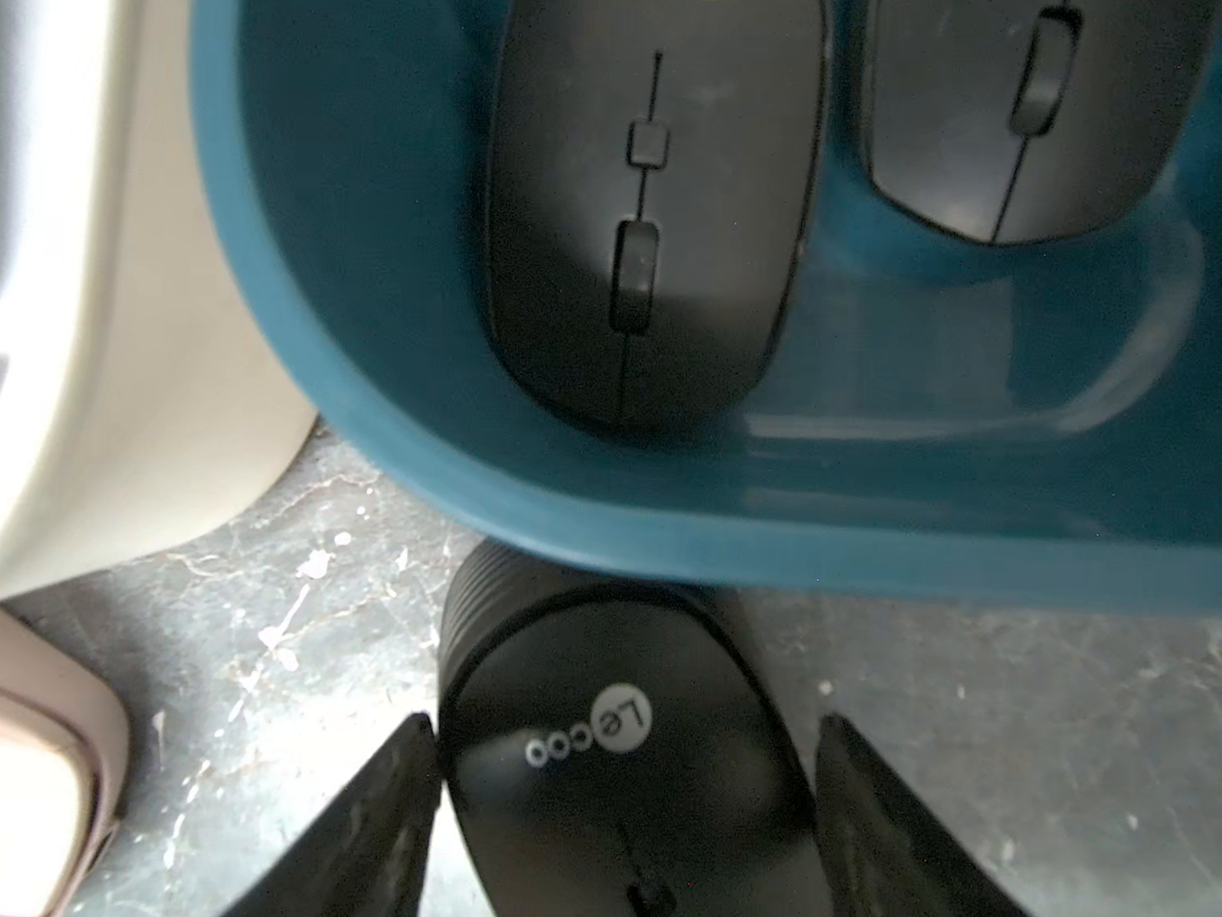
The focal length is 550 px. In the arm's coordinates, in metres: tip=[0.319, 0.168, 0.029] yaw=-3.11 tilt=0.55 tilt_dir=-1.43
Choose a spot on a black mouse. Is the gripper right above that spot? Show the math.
Black mouse: at (665, 43)
Spot straight below the gripper: (637, 739)
Error right in the image ≈ 0.005 m
Error up in the image ≈ 0.105 m
Image right, in the arm's axes = (cos(yaw), sin(yaw)) = (cos(-3.11), sin(-3.11)) = (-1.000, -0.032)
Image up, in the arm's axes = (-sin(yaw), cos(yaw)) = (0.032, -1.000)
Move = error right × image right + error up × image up = 0.005 × (-1.000, -0.032) + 0.105 × (0.032, -1.000) = (-0.002, -0.105) m
Goal = tip + move = (0.319, 0.168) + (-0.002, -0.105) = (0.317, 0.063) m
Distance to move = √((-0.002)² + (-0.105)²) = 0.105 m
Lined up (within 0.02 m)? 0.105 ≥ 0.02, so no
